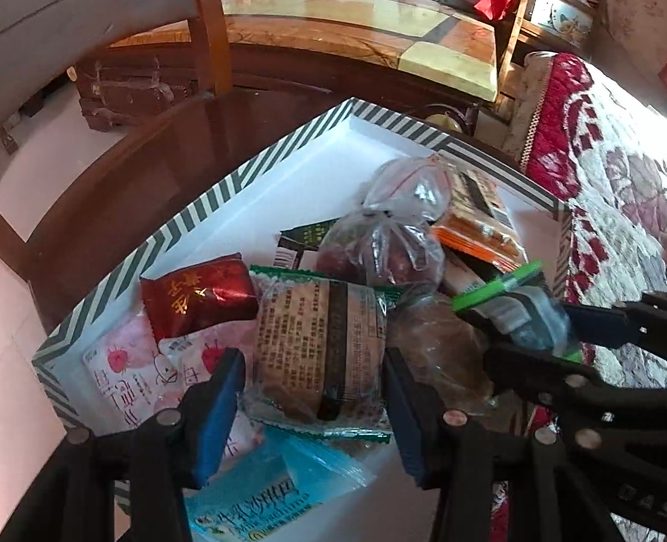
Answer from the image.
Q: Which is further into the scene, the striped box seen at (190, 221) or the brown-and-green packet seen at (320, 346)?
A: striped box
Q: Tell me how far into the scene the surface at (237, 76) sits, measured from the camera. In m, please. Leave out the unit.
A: 0.59
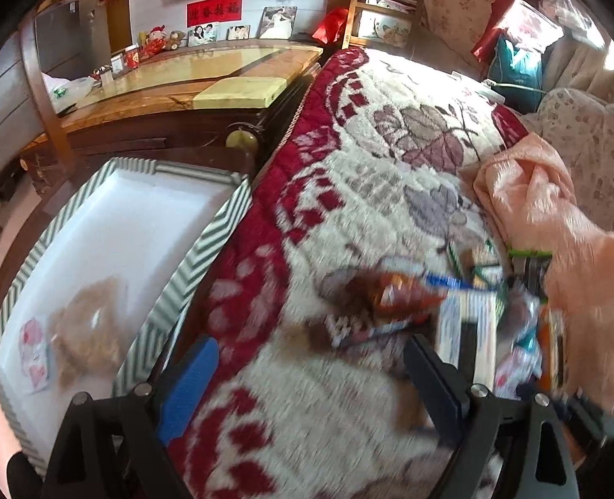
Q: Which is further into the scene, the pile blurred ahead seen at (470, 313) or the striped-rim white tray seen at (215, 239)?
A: striped-rim white tray
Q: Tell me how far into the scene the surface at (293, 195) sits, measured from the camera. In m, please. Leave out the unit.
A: 0.28
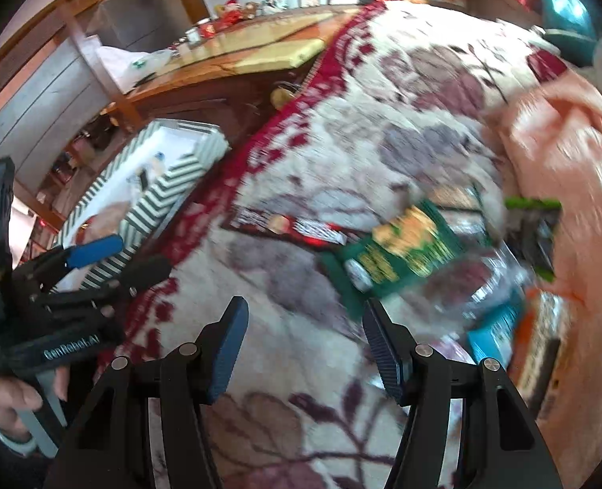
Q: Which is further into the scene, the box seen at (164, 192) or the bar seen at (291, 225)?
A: box
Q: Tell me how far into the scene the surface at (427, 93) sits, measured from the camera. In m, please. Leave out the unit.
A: 0.28
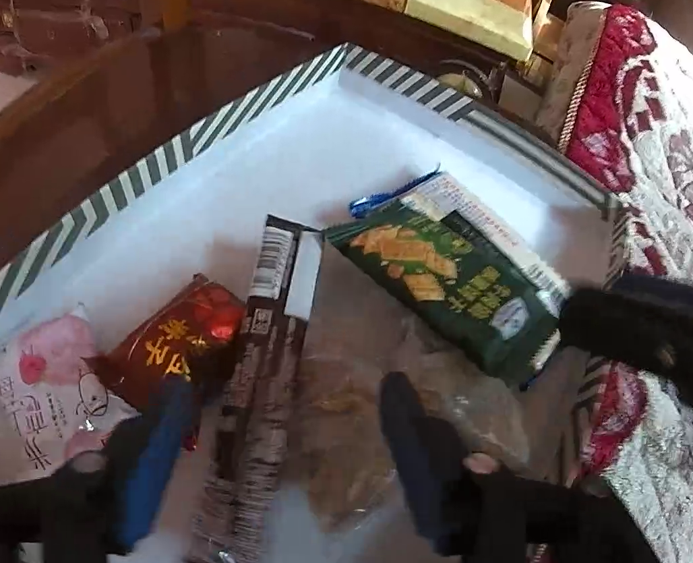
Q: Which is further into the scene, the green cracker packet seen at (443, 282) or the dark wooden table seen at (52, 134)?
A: dark wooden table
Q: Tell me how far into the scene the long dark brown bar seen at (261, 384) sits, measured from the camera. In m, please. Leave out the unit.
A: 0.13
